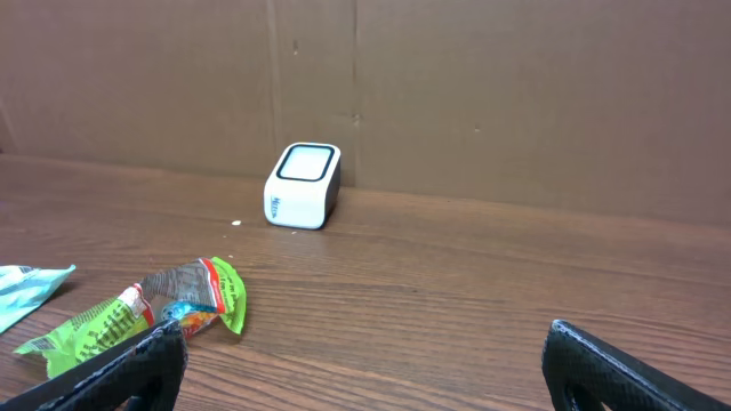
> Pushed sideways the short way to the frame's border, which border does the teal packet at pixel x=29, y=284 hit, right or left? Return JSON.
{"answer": "left"}
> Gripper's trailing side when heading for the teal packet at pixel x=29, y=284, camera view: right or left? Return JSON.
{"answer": "right"}
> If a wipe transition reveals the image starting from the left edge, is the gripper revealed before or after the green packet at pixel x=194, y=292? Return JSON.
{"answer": "after"}
